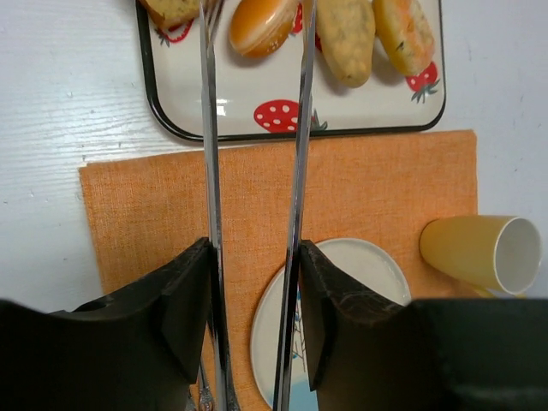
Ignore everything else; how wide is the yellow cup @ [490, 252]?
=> Best guess: 7.5 cm.
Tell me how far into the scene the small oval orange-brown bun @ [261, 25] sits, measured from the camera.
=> It's roughly 28.2 cm from the lens.
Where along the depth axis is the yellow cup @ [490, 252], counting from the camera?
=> It's about 33.2 cm away.
